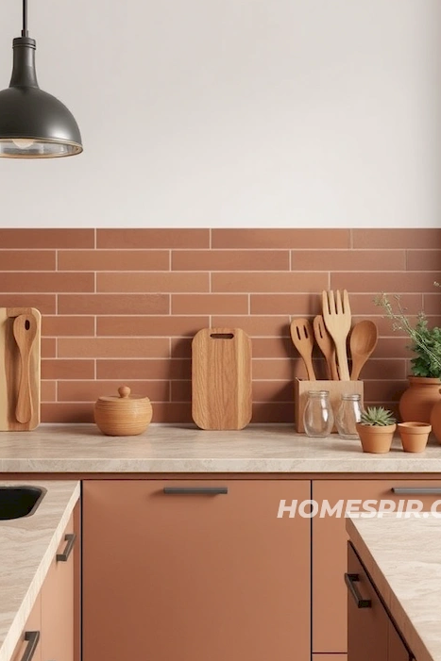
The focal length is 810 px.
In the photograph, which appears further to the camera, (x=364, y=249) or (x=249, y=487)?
(x=364, y=249)

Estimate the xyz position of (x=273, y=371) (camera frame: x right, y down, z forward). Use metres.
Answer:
(0.21, 0.16, 3.20)

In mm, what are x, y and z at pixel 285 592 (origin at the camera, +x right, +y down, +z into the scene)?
(203, 817, 2578)

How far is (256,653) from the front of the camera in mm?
2575

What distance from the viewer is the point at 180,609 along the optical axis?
2.56m

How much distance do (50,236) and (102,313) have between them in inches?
14.4

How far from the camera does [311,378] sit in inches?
122

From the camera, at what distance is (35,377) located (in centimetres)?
310

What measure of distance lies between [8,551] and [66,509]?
0.38 meters

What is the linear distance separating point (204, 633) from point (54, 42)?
87.7 inches

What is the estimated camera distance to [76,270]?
10.5 ft

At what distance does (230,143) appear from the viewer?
10.4 feet

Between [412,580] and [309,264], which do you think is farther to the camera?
[309,264]

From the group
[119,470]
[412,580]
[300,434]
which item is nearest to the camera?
[412,580]

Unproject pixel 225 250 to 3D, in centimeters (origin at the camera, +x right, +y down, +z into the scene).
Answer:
(2, -32, 319)

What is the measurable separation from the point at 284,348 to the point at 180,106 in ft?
3.40

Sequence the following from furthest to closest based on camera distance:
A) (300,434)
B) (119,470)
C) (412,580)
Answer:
(300,434), (119,470), (412,580)

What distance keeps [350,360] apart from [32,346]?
1230 millimetres

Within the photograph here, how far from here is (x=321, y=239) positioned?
319cm

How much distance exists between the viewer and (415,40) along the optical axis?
3163mm

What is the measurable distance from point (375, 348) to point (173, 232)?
3.00 ft

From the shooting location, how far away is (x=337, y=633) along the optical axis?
8.47 feet

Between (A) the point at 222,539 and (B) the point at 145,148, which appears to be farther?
(B) the point at 145,148
